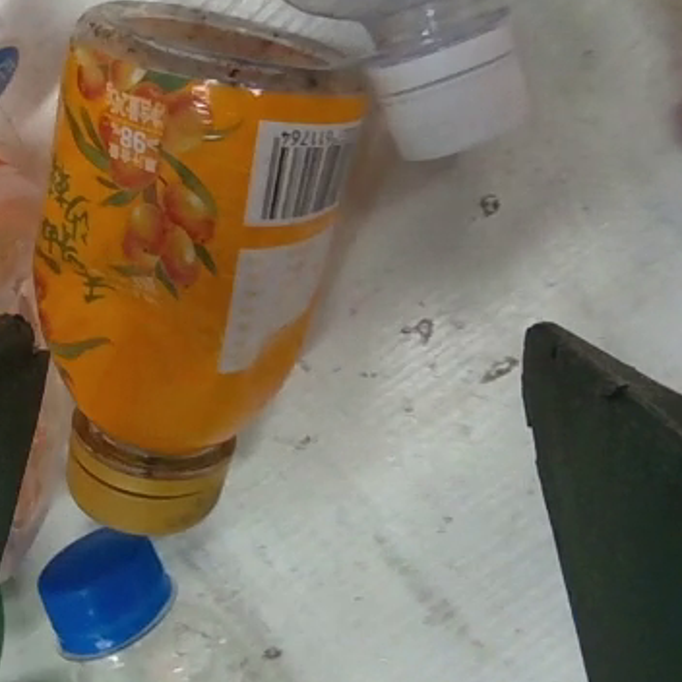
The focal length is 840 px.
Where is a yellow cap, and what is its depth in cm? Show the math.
Location: (148, 493)
Edge pixels: (69, 466), (220, 493)
Size in pixels = sqrt((220 - 69)**2 + (493 - 466)**2) = 153 px
Physical size ~ 3.6 cm
Depth = focal length * physical size / size in pixels = 840 * 3.6 / 153 = 19.8 cm
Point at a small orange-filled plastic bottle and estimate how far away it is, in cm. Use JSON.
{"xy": [210, 103], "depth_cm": 14.9}
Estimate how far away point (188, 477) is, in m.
0.193
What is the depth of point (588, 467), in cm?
11.3
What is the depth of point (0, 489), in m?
0.129
